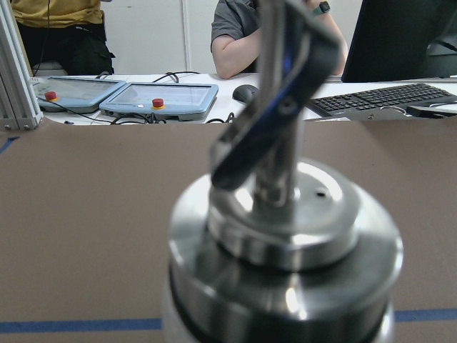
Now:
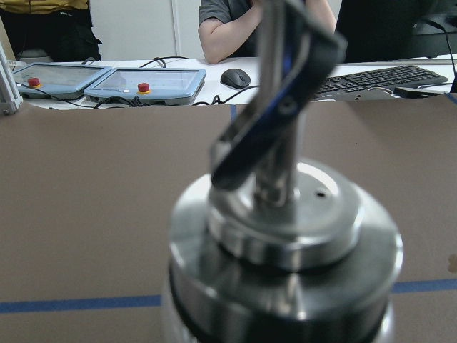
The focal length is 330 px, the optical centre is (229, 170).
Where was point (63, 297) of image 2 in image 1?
[88, 317]
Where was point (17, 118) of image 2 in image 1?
[37, 133]
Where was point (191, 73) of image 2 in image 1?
[204, 88]
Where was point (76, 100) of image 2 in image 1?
[90, 114]
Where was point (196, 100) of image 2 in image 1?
[209, 116]
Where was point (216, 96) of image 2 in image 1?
[231, 114]
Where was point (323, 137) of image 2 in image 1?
[339, 157]
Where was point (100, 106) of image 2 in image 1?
[117, 122]
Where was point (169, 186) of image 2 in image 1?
hidden
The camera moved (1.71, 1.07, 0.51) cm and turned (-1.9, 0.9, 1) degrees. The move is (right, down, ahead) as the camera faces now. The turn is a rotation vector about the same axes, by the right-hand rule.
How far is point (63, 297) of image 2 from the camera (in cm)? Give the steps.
Match in image 1: (88, 317)
Lens distortion: small
Corrected for the turn = (88, 317) rotated by (1.9, -0.9, -1) degrees = (86, 307)
Shift in x = 86 - 63 = 23 px
Pixels from centre = 86 - 229 = -143 px
Depth = (focal length * move right - pixels from centre * move ahead) / shift = (330 * 1.71 - (-143) * 0.51) / 23 = (564.3 - (-72.93)) / 23 = 637.23 / 23 = 27.7 cm
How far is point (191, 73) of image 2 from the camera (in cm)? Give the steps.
Match in image 1: (204, 88)
Lens distortion: small
Corrected for the turn = (204, 88) rotated by (1.9, -0.9, -1) degrees = (197, 77)
Shift in x = 197 - 191 = 6 px, too small to triangulate
Depth by eye: about 98.5 cm
